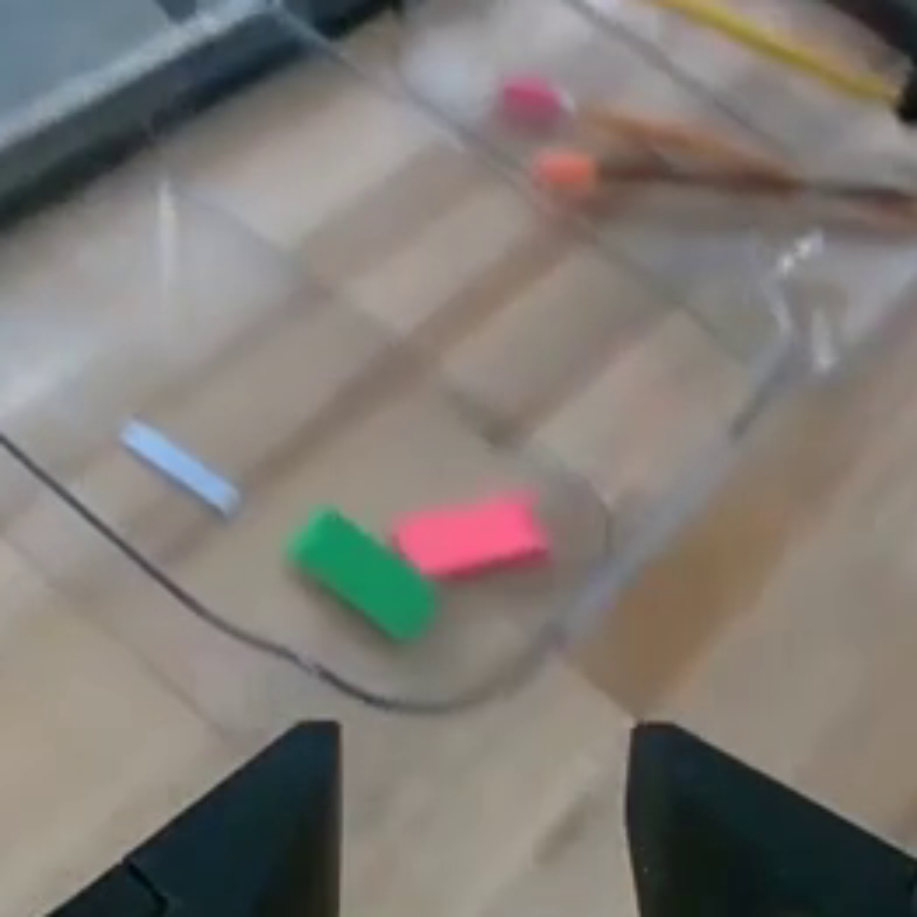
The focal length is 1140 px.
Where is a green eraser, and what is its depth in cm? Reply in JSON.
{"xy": [341, 558], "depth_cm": 34.7}
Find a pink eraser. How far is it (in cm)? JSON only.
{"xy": [456, 540], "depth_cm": 35.6}
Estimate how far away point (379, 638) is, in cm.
34.2
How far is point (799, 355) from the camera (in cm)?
42.2
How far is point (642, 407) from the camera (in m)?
0.40
